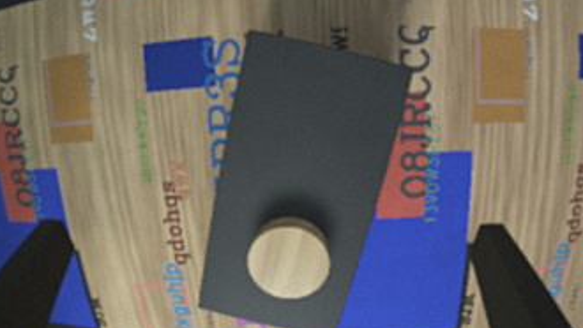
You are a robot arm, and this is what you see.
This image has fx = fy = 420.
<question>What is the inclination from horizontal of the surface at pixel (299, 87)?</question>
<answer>about 0 degrees</answer>
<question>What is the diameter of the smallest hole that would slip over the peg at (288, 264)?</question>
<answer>about 3.1 centimetres</answer>
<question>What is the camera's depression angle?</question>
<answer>about 75 degrees</answer>
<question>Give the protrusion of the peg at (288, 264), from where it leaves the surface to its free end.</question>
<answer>about 1.0 centimetres</answer>
